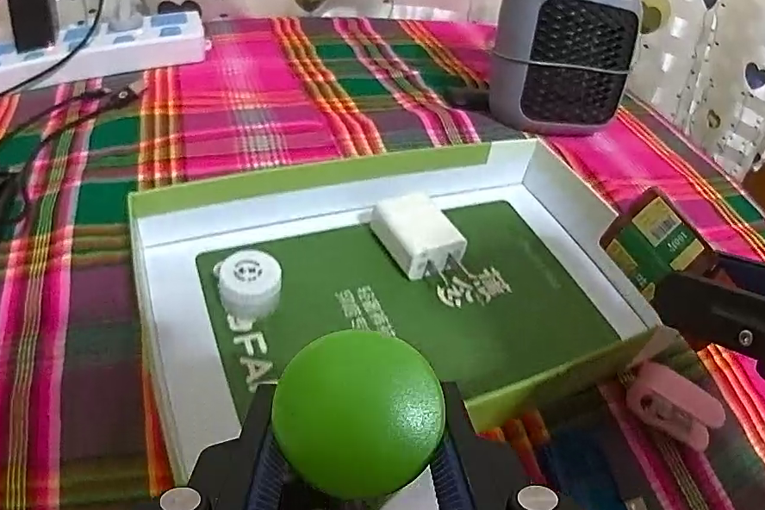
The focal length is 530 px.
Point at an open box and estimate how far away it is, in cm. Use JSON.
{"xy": [317, 192], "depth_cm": 27.3}
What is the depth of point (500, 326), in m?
0.241
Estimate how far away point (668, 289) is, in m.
0.147
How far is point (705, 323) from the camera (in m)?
0.133
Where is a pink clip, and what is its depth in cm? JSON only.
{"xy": [671, 405], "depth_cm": 19.4}
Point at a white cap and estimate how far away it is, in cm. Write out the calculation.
Location: (249, 279)
Opposite edges: (235, 251), (265, 318)
Size in pixels = sqrt((265 - 235)^2 + (318 - 251)^2) = 73 px
Physical size: about 3.2 cm
Distance from the camera = focal length * physical size / size in pixels = 530 * 3.2 / 73 = 23.2 cm
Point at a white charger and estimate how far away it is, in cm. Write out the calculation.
Location: (417, 237)
Opposite edges: (390, 197), (445, 269)
Size in pixels = sqrt((445 - 390)^2 + (269 - 197)^2) = 91 px
Physical size: about 4.6 cm
Distance from the camera = focal length * physical size / size in pixels = 530 * 4.6 / 91 = 26.8 cm
